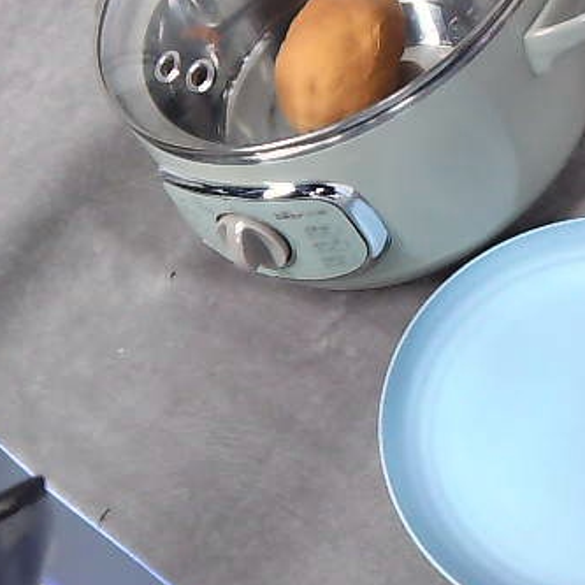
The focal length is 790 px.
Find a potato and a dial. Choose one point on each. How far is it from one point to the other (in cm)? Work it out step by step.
Potato: at (343, 44), depth ≈ 40.2 cm
Dial: at (253, 243), depth ≈ 38.3 cm
Offset in the image plane ≈ 11.2 cm
Depth offset = 40.2 - 38.3 = 1.9 cm
Distance = sqrt(offset in the image plane^2 + depth offset^2) = sqrt(11.2^2 + 1.9^2) = 11.4 cm
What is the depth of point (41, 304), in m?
0.556
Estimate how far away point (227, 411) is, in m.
0.458
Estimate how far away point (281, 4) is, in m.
0.485
